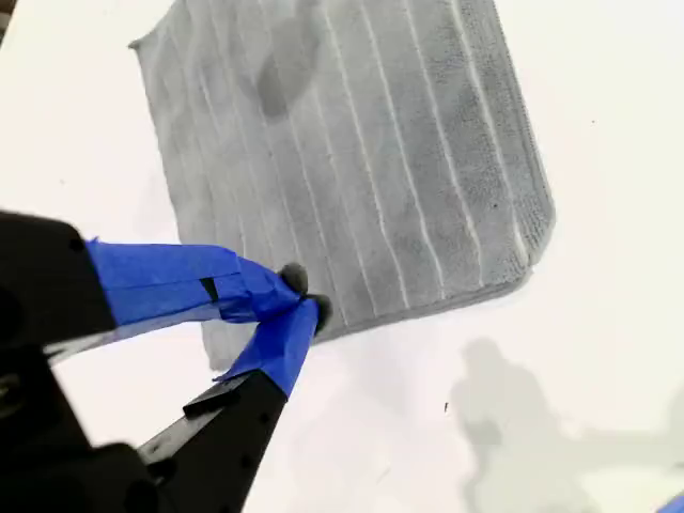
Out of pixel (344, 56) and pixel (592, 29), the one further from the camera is pixel (344, 56).
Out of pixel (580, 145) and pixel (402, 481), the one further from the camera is pixel (402, 481).
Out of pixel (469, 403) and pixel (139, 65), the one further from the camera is pixel (139, 65).
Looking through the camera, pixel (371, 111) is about 11.5 in away.
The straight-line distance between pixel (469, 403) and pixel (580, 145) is 5.8 in.
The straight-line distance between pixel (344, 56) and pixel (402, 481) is 10.6 in.
